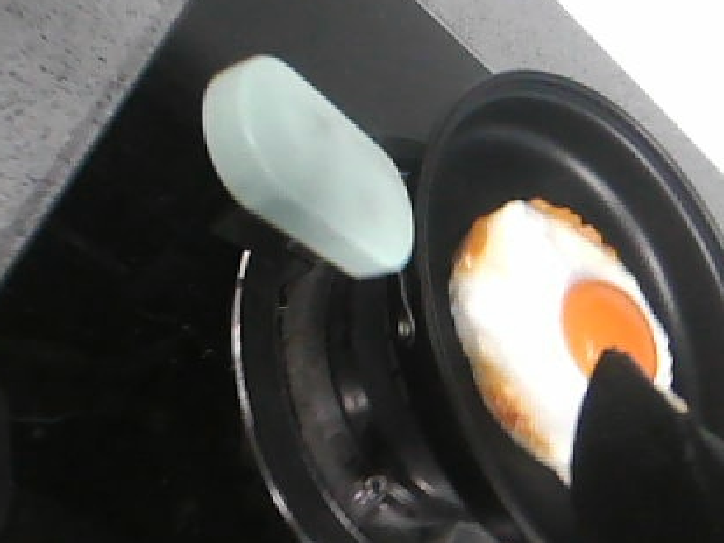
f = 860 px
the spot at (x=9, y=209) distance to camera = 24cm
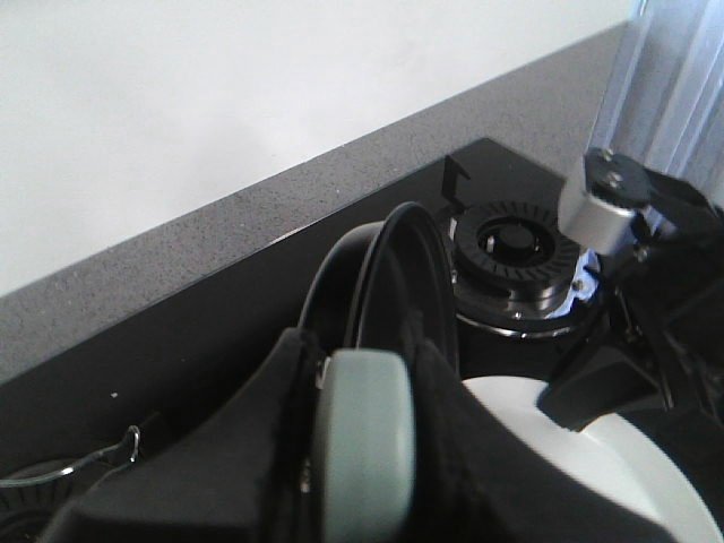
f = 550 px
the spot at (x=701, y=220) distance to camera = 24cm
